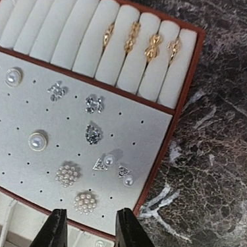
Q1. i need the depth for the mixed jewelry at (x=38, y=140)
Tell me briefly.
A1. 13.7 centimeters.

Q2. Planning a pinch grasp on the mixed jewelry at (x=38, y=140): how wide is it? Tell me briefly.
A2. It measures about 1.2 centimeters.

